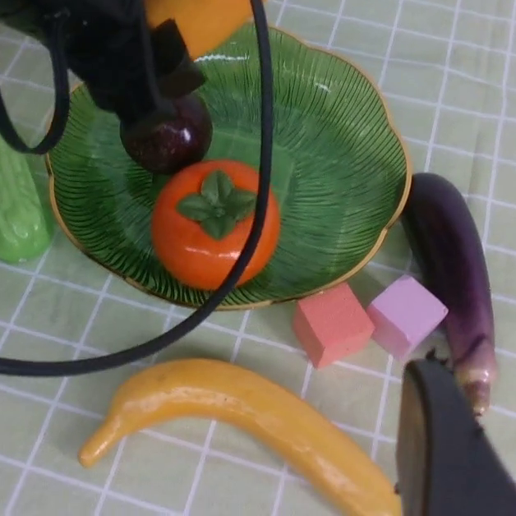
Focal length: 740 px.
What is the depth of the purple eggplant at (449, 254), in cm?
49.2
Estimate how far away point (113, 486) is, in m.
0.433
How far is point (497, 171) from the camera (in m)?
0.563
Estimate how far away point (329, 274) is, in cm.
49.1
